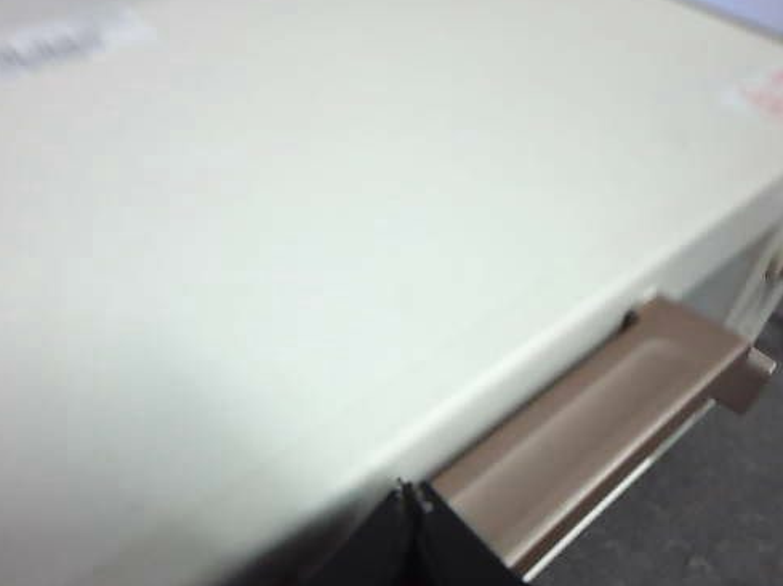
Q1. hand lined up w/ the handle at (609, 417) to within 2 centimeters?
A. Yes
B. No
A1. B. No

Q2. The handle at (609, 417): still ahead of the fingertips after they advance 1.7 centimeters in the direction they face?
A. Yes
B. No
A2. A. Yes

